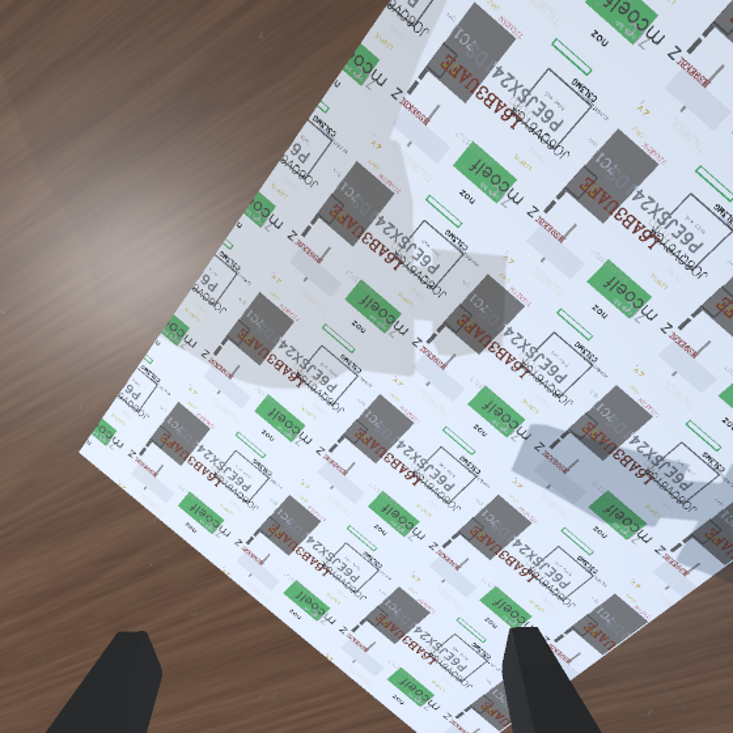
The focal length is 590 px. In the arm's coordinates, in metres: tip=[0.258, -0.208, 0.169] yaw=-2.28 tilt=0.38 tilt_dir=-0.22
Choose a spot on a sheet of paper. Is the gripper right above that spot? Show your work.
Sheet of paper: at (466, 351)
Where the gripper would land: (398, 451)
Gap right in the image ≈ 0.024 m
Gap up in the image ≈ 0.039 m
Image right, in the arm's axes = (cos(yaw), sin(yaw)) = (cos(-2.28), sin(-2.28)) = (-0.651, -0.759)
Image up, in the arm's axes = (-sin(yaw), cos(yaw)) = (0.759, -0.651)
Move = gap right × image right + gap up × image up = 0.024 × (-0.651, -0.759) + 0.039 × (0.759, -0.651) = (0.014, -0.044) m
New position = tip + move = (0.258, -0.208) + (0.014, -0.044) = (0.272, -0.252) m
Distance to move = √(0.014² + (-0.044)²) = 0.046 m
Lined up (within 0.02 m)? 0.046 ≥ 0.02, so no
